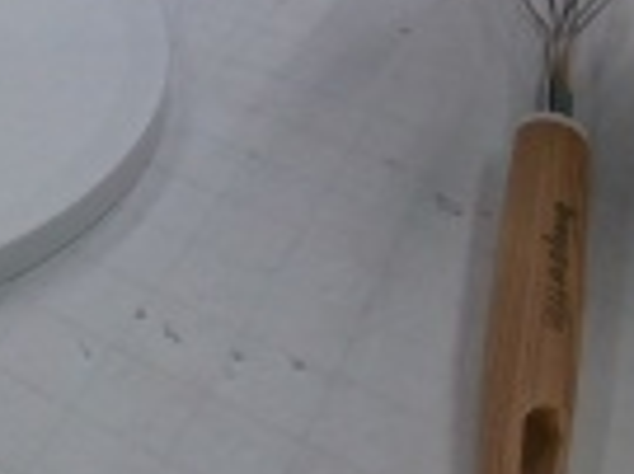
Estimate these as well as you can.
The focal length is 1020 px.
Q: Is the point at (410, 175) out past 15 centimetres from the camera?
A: yes
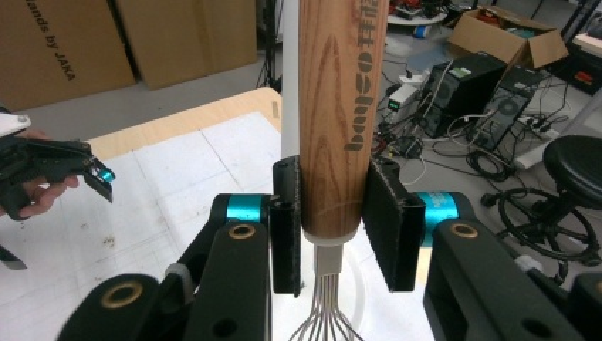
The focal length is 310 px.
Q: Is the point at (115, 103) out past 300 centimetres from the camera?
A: no
